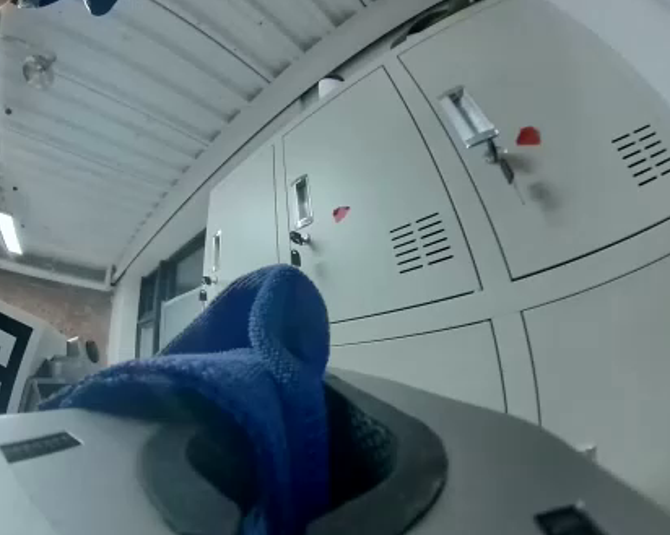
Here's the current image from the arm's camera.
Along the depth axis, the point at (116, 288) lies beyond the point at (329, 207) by two thousand nine hundred sixty-one millimetres.
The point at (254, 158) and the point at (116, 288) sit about four thousand six hundred twenty-eight millimetres from each other.
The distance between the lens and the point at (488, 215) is two hundred fifty-four millimetres.
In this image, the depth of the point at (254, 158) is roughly five hundred fifty-two millimetres.
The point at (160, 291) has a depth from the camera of two thousand eight hundred forty-nine millimetres.
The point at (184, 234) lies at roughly two thousand three hundred sixty-seven millimetres from the camera.
